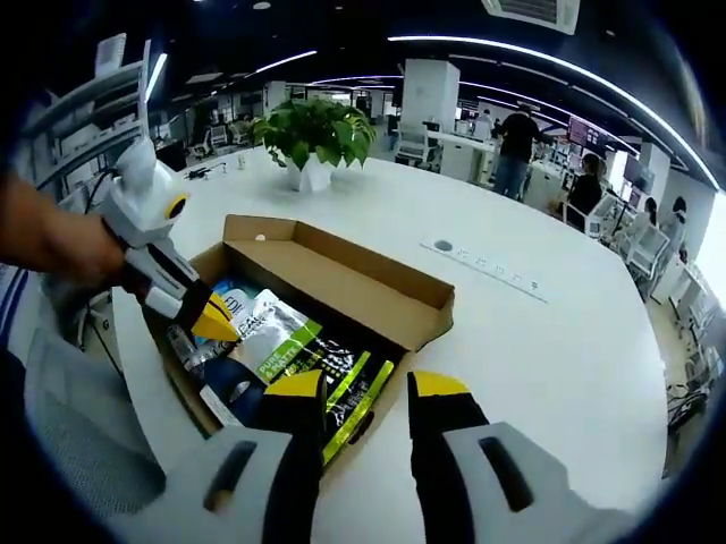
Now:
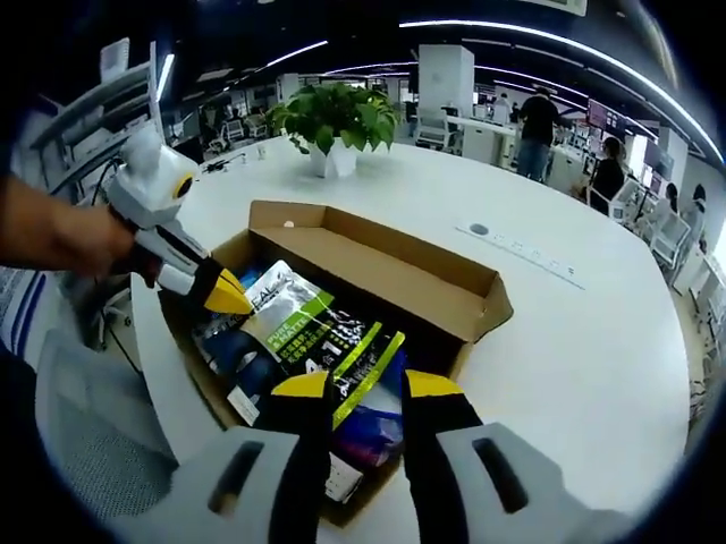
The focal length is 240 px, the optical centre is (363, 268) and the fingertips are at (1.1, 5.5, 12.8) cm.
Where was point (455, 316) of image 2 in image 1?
[407, 328]
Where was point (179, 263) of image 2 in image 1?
[168, 286]
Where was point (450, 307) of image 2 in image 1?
[406, 319]
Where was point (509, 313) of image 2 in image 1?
[450, 324]
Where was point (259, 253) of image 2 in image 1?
[231, 265]
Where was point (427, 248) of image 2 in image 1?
[388, 264]
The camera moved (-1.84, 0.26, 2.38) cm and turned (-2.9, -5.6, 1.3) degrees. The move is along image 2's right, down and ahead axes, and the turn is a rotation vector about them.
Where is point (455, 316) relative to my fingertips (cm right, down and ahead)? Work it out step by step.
Same point in image 1: (407, 328)
Lens distortion: too large to triangulate
Estimated depth ≈ 20.0 cm
Right of the camera ≈ 8.2 cm
Down from the camera ≈ 4.4 cm
Offset = (right, down, depth) - fingertips = (8.2, 4.4, 20.0) - (1.1, 5.5, 12.8) = (7.1, -1.1, 7.2) cm
Between the fingers? no
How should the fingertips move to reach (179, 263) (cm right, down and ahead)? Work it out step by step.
Same point in image 1: (168, 286)
Lens distortion: too large to triangulate
Estimated depth ≈ 15.5 cm
Right of the camera ≈ -15.2 cm
Down from the camera ≈ -0.4 cm
Offset = (right, down, depth) - fingertips = (-15.2, -0.4, 15.5) - (1.1, 5.5, 12.8) = (-16.3, -5.9, 2.7) cm
Between the fingers? no
